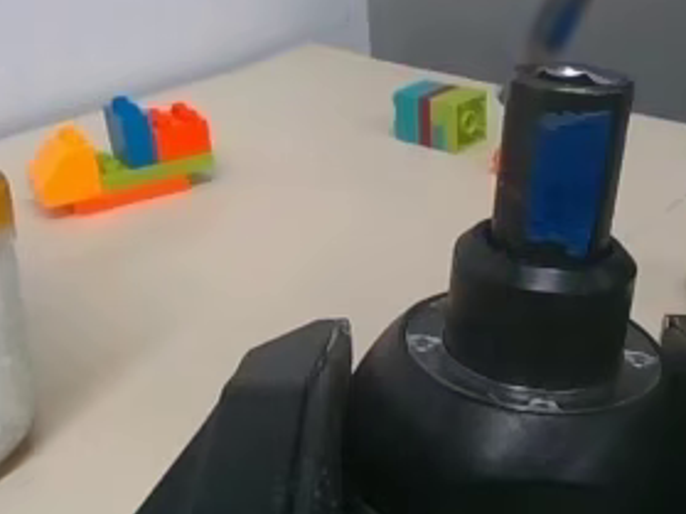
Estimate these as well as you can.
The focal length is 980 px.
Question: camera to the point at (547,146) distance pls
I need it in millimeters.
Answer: The depth is 77 mm.

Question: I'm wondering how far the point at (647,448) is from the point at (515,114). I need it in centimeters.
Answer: Around 3.1 cm, point to point.

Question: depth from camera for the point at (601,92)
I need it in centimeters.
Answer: Around 7.6 cm.

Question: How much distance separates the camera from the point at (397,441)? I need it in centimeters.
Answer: It's 8.4 cm away.

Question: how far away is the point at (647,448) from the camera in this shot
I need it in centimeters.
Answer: Roughly 8.1 cm from the viewpoint.

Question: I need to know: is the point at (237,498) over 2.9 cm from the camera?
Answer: Yes

